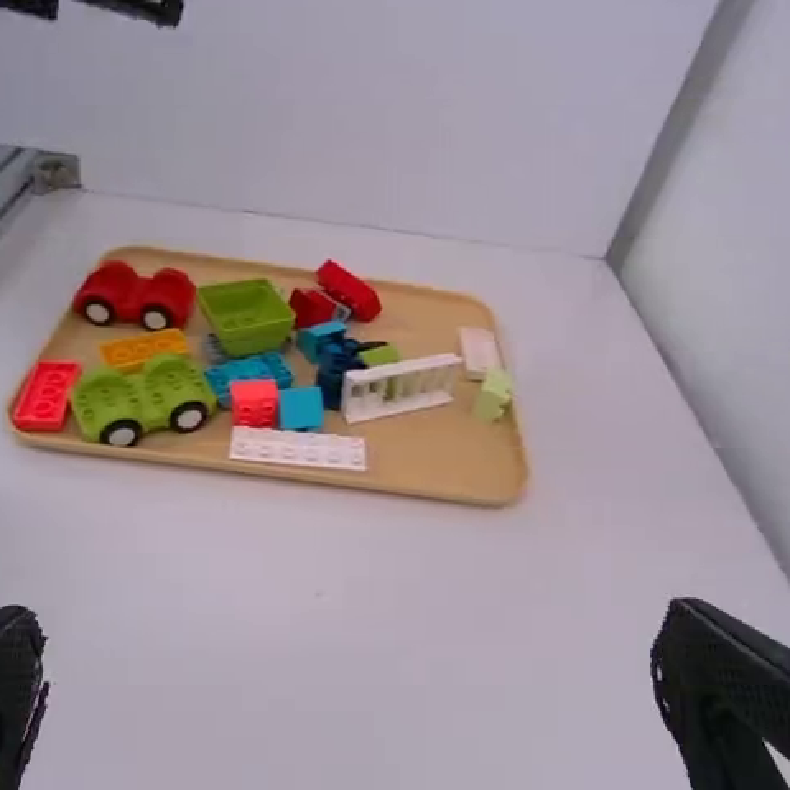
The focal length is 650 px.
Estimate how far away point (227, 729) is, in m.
0.327
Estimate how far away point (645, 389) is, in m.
0.604
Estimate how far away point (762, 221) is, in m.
0.561
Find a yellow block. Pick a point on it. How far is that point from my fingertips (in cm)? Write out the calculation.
Where the fingertips would meet: pixel (354, 639), depth: about 9.5 cm
Yellow block: pixel (125, 354), depth: about 49.0 cm
Forward = object depth - fingertip depth = 49.0 - 9.5 = 39.5 cm
Right of the fingertips: about -17.0 cm
Down from the fingertips: about -7.1 cm
Total distance = sqrt(forward^2 + right^2 + down^2) = sqrt(39.5^2 + (-17.0)^2 + (-7.1)^2) = 43.6 cm
